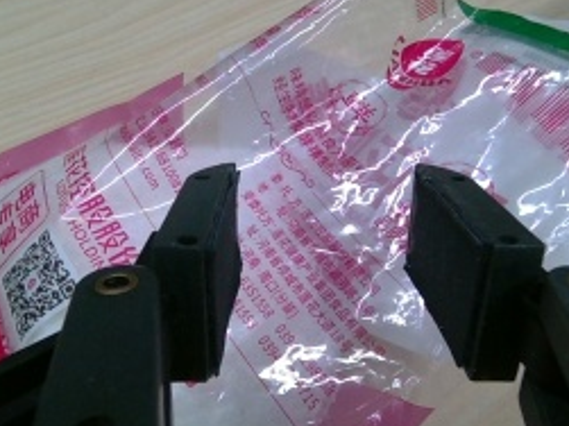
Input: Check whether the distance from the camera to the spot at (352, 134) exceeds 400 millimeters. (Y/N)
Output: N.
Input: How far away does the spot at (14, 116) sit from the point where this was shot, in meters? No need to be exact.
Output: 0.21
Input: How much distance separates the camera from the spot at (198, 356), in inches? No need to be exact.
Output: 3
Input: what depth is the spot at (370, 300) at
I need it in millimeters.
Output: 130
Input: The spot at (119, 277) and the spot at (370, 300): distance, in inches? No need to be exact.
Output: 3
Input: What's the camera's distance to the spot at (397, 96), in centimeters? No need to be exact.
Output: 16
